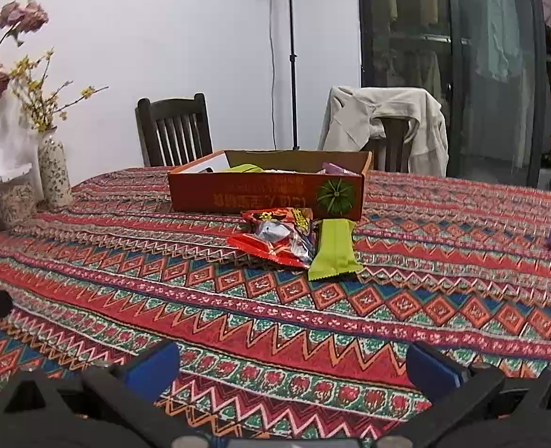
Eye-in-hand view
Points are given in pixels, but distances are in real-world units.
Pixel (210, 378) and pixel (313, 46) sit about 2.05 m from each other.
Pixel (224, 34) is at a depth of 1.53 m.
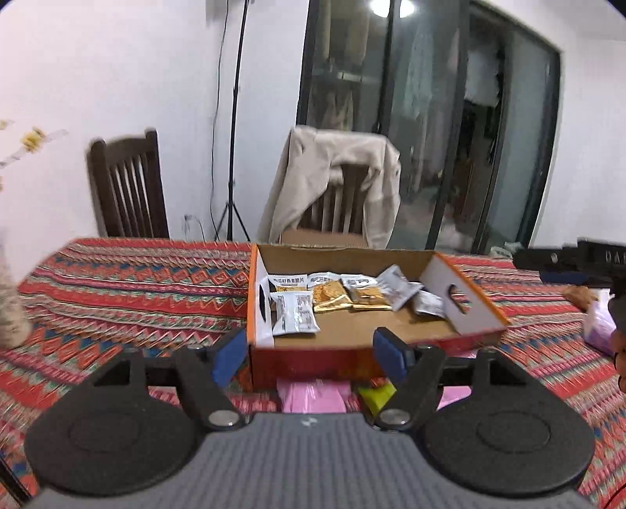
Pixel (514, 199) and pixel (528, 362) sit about 2.46 m from each other.
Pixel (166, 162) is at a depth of 1.07 m.
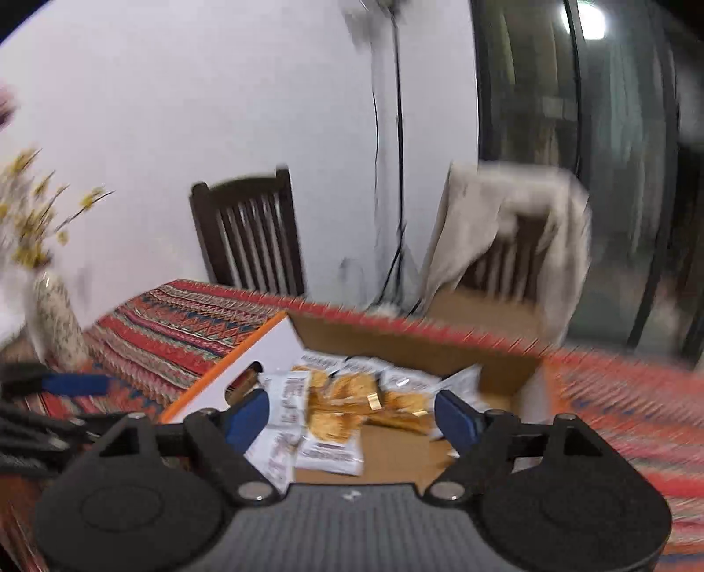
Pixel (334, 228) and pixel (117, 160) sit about 0.97 m from each other.
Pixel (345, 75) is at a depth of 1.18 m.
